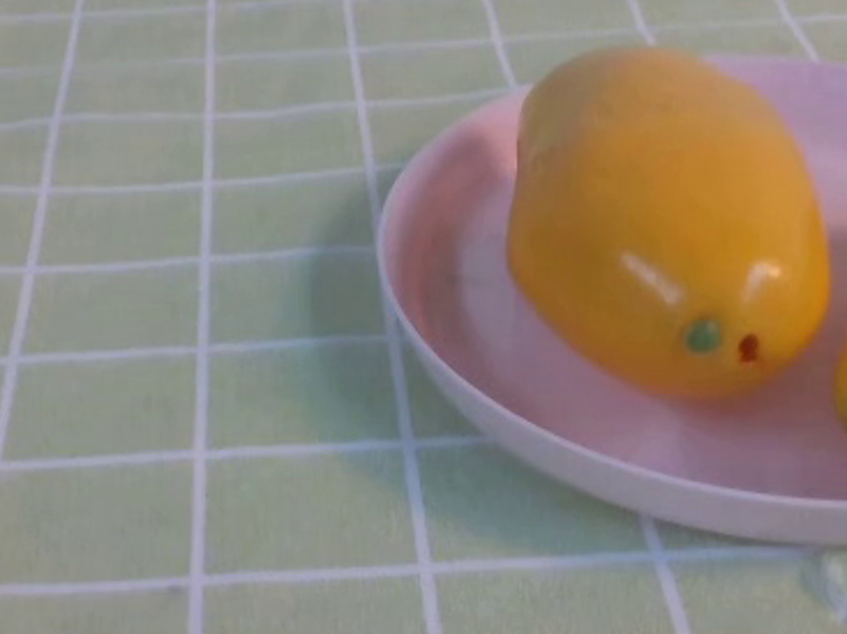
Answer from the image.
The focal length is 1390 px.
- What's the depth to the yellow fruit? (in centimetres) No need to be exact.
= 29
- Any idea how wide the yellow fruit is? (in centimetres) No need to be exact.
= 7
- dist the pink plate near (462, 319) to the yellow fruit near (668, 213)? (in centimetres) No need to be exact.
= 7
